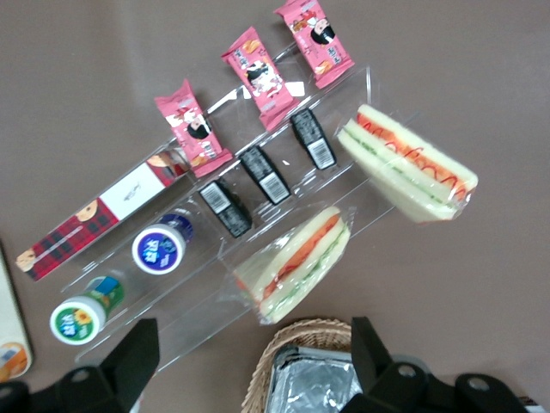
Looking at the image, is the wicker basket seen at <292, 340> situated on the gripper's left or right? right
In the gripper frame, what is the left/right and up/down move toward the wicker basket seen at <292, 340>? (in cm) right 3.1 cm; down 22.2 cm
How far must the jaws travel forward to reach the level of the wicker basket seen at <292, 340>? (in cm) 37.8 cm
